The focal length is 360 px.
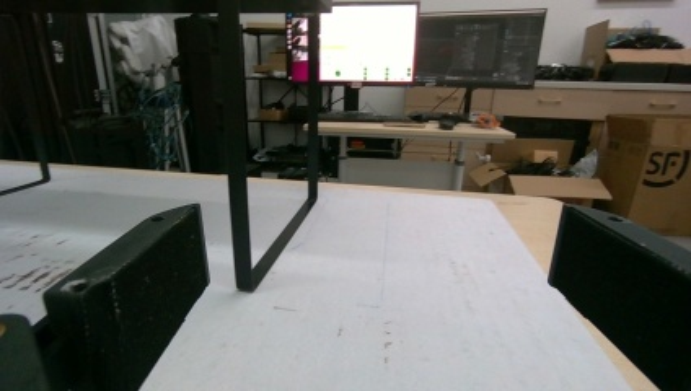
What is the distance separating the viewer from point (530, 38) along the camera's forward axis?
1446 millimetres

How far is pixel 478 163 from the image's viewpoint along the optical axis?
2.193m

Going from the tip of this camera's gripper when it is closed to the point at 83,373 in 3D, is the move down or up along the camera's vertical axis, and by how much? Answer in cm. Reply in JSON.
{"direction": "down", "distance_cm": 2.2}

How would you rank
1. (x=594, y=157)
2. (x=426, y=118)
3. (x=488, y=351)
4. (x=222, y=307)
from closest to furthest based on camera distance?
(x=488, y=351)
(x=222, y=307)
(x=426, y=118)
(x=594, y=157)

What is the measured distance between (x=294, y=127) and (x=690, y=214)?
2.830 m

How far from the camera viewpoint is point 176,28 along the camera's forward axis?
7.495ft

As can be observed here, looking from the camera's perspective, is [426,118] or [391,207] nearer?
[391,207]

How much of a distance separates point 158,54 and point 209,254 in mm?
2772

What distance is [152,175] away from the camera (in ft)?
1.662

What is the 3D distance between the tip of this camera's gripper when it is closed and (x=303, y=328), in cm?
12.1

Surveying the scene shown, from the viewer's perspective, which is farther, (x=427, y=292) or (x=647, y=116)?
(x=647, y=116)

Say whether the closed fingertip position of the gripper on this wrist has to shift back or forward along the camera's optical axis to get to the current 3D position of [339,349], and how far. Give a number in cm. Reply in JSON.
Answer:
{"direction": "forward", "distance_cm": 7.7}

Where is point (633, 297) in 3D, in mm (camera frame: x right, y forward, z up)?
(58, 71, -21)

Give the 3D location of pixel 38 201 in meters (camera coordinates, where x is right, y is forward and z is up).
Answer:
(-0.344, 0.393, -0.008)

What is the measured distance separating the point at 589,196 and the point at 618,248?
6.890 feet

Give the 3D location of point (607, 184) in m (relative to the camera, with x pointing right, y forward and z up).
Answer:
(1.519, 2.039, 0.054)

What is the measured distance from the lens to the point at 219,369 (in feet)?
0.572

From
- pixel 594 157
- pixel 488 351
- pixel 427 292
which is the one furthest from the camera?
pixel 594 157

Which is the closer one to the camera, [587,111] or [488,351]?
[488,351]

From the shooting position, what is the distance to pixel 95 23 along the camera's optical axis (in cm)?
219.6

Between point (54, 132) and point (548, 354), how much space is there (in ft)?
5.083

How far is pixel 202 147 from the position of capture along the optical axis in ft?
7.982

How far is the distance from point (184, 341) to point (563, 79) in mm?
2800

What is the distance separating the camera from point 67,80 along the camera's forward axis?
1967 millimetres

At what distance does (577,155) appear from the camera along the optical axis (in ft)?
7.536

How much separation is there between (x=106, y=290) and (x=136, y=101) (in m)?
2.852

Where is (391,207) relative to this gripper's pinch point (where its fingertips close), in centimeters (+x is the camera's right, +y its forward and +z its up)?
(4.4, 29.1, -0.9)
